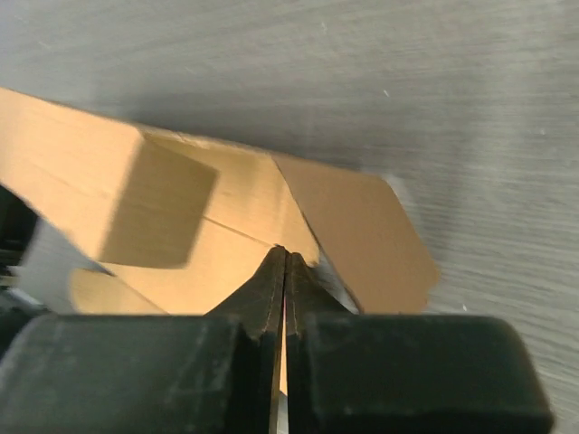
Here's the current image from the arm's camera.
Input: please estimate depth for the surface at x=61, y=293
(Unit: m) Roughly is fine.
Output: The camera is 0.38 metres from the surface at x=61, y=293.
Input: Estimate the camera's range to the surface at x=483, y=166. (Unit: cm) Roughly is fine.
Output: Maybe 16 centimetres.
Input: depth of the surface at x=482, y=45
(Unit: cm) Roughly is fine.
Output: 15 centimetres.
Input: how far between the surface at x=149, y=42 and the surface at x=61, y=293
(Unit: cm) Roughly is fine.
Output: I get 29 centimetres.
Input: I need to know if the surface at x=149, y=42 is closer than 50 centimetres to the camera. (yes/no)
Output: yes
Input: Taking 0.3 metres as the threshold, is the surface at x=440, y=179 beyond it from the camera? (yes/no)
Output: no
